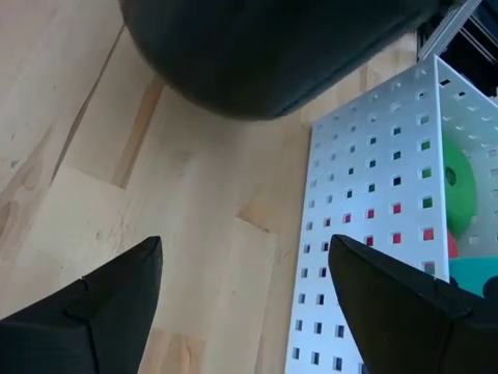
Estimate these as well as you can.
**Moving sideways at a steady speed, the white perforated tray seen at (376, 166) would exit the picture quickest by heading which way, left or right?**
Right.

**Which side of the white perforated tray seen at (376, 166) would you tap to send it toward the middle of the picture, left or right?**
Right.

